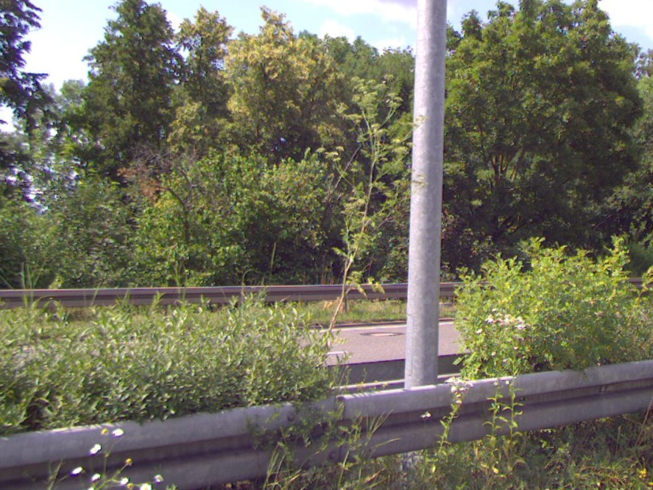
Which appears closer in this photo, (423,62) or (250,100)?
(423,62)

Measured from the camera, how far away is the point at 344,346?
10.2 m

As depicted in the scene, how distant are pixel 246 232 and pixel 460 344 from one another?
15100 mm

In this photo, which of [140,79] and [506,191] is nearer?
[506,191]

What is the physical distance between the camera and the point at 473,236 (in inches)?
809

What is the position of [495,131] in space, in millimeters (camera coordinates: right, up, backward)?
(4705, 3024, -19906)

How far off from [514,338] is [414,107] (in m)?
1.55

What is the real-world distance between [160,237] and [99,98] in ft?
83.9

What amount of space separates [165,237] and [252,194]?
128 inches

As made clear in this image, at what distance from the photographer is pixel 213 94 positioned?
40.5m

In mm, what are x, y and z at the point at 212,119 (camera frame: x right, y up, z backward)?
(-5384, 5764, -35266)

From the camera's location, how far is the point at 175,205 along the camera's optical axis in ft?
58.9

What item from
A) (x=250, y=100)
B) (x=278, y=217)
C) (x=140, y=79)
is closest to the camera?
(x=278, y=217)

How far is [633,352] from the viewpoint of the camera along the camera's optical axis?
14.2 ft

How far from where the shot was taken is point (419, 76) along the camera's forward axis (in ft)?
11.7

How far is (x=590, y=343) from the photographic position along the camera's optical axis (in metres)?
3.83

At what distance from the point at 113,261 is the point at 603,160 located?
14.9m

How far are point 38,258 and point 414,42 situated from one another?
1381 centimetres

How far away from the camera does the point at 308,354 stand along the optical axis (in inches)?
374

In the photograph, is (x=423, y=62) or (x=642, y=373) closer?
(x=423, y=62)

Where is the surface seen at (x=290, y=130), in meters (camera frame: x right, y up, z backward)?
(-1.86, 5.91, -39.06)

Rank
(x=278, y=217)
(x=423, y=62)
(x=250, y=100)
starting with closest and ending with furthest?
(x=423, y=62) < (x=278, y=217) < (x=250, y=100)

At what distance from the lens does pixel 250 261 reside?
19.1 m
